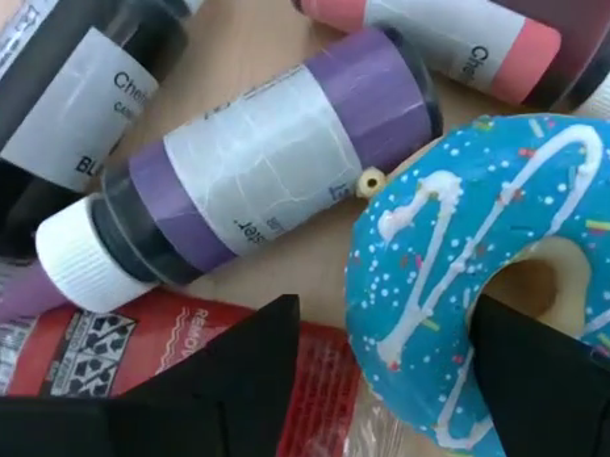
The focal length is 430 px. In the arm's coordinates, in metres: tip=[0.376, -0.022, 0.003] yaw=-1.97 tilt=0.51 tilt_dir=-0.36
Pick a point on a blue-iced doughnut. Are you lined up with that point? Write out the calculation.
Blue-iced doughnut: pixel (576, 250)
Where the gripper would land: (382, 314)
Gap right in the image: about 0.039 m
Gap up in the image: about 0.013 m
Image right, in the arm's axes = (cos(yaw), sin(yaw)) = (cos(-1.97), sin(-1.97)) = (-0.389, -0.921)
Image up, in the arm's axes = (-sin(yaw), cos(yaw)) = (0.921, -0.389)
Move = gap right * image right + gap up * image up = 0.039 * (-0.389, -0.921) + 0.013 * (0.921, -0.389) = (-0.003, -0.041) m
Target = tip + move = (0.376, -0.022) + (-0.003, -0.041) = (0.373, -0.063) m
Distance to move = sqrt((-0.003)^2 + (-0.041)^2) = 0.041 m
Lined up (within 0.02 m)? 0.041 >= 0.02, so no
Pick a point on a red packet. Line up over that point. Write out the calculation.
Red packet: pixel (76, 355)
Where the gripper would land: (382, 314)
Gap right in the image: about -0.081 m
Gap up in the image: about -0.010 m
Image right, in the arm's axes = (cos(yaw), sin(yaw)) = (cos(-1.97), sin(-1.97)) = (-0.389, -0.921)
Image up, in the arm's axes = (-sin(yaw), cos(yaw)) = (0.921, -0.389)
Move = gap right * image right + gap up * image up = -0.081 * (-0.389, -0.921) + (-0.010) * (0.921, -0.389) = (0.022, 0.078) m
Target = tip + move = (0.376, -0.022) + (0.022, 0.078) = (0.398, 0.056) m
Distance to move = sqrt(0.022^2 + 0.078^2) = 0.081 m
Lined up to begin with (within 0.02 m)? 0.081 >= 0.02, so no
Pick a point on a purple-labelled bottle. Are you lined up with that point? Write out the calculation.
Purple-labelled bottle: pixel (249, 170)
Where the gripper would land: (382, 314)
Gap right in the image: about -0.031 m
Gap up in the image: about 0.033 m
Image right, in the arm's axes = (cos(yaw), sin(yaw)) = (cos(-1.97), sin(-1.97)) = (-0.389, -0.921)
Image up, in the arm's axes = (-sin(yaw), cos(yaw)) = (0.921, -0.389)
Move = gap right * image right + gap up * image up = -0.031 * (-0.389, -0.921) + 0.033 * (0.921, -0.389) = (0.042, 0.016) m
Target = tip + move = (0.376, -0.022) + (0.042, 0.016) = (0.418, -0.006) m
Distance to move = sqrt(0.042^2 + 0.016^2) = 0.045 m
Lined up (within 0.02 m)? 0.045 >= 0.02, so no
